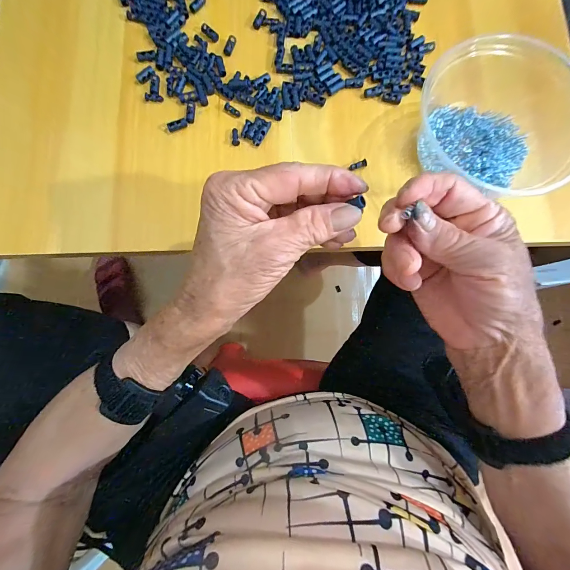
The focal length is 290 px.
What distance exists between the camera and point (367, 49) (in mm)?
295

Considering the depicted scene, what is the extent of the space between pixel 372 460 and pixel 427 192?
216mm

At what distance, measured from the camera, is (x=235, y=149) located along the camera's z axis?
0.921ft

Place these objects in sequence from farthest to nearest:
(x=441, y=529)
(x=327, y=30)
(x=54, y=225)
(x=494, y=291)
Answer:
(x=327, y=30)
(x=54, y=225)
(x=441, y=529)
(x=494, y=291)

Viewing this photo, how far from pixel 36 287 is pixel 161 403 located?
0.76 metres

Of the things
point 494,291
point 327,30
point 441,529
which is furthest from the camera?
point 327,30

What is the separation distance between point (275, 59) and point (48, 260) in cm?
75.1

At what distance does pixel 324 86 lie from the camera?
287 millimetres

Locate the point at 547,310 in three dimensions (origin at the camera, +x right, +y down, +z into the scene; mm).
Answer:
(688, 66, 767)

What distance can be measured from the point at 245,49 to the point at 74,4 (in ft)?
0.59

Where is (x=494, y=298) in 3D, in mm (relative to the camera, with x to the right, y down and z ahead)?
(117, 7, 163)

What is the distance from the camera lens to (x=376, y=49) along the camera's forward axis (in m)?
0.29

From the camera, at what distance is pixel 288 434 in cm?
25.8

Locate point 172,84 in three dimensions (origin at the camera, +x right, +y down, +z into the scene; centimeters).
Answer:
(-11.0, -19.6, 28.6)

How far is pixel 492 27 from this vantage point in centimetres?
30.8

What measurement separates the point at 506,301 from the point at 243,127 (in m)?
0.26

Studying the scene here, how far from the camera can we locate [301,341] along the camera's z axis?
755 millimetres

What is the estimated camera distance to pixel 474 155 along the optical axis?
0.27 m

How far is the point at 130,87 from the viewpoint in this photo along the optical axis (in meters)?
0.29

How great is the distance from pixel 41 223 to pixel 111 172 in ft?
0.25

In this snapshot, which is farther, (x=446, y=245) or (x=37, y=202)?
(x=37, y=202)

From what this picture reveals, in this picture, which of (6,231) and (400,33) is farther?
(400,33)

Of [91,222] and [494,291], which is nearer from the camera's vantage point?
[494,291]
